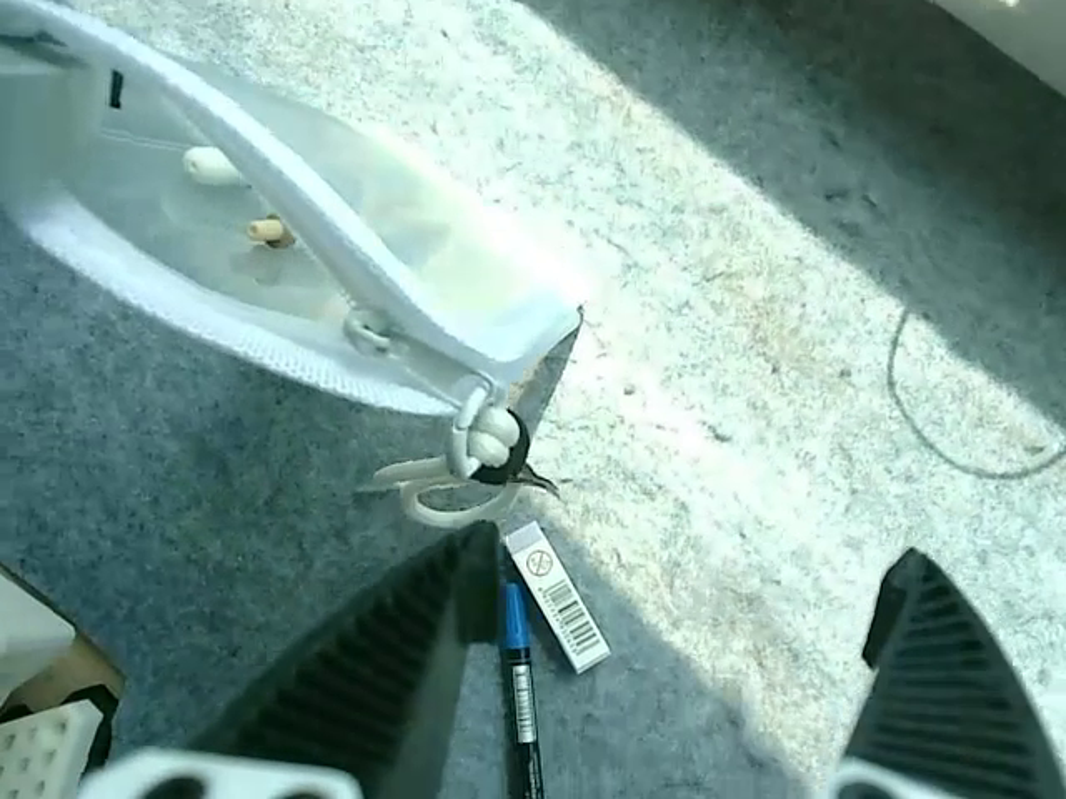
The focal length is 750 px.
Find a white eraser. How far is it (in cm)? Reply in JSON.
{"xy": [558, 621], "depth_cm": 28.6}
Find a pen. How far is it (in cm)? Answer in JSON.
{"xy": [518, 674], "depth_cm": 28.7}
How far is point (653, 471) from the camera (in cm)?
32.0
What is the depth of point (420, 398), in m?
0.164
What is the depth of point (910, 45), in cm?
39.5
